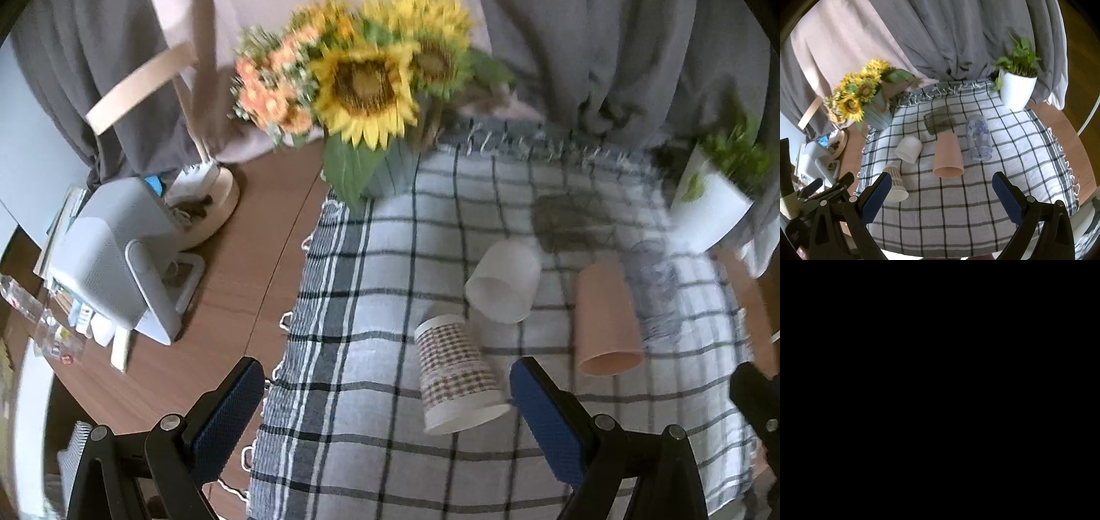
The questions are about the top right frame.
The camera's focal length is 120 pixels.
**gripper aperture needed for the white cup at x=909, y=149?**
2.6 inches

**What's the depth of the white cup at x=909, y=149 in this frame?**
12.8 inches

